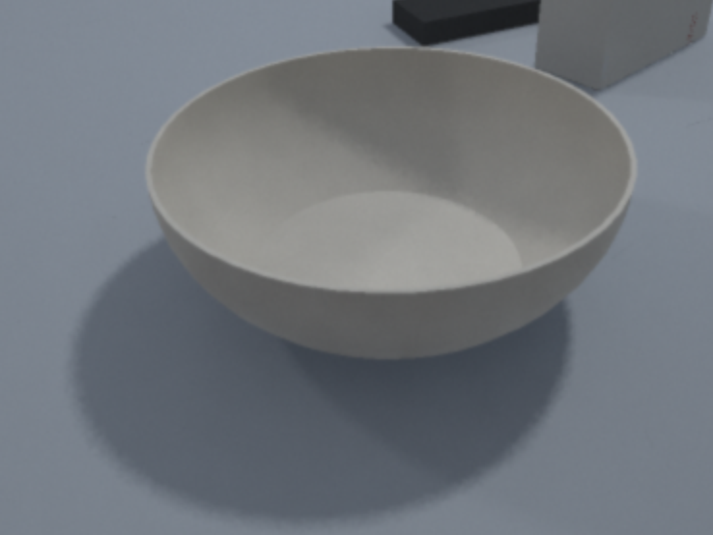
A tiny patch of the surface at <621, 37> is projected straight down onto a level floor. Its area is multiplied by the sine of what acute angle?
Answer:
~0°
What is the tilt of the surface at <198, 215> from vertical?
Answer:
~36°
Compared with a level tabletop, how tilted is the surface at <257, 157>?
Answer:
~53°
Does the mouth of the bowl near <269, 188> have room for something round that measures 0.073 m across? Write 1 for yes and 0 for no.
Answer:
1
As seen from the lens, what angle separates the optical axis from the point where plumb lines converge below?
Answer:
~53°
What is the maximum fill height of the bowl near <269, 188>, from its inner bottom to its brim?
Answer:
~0.038 m
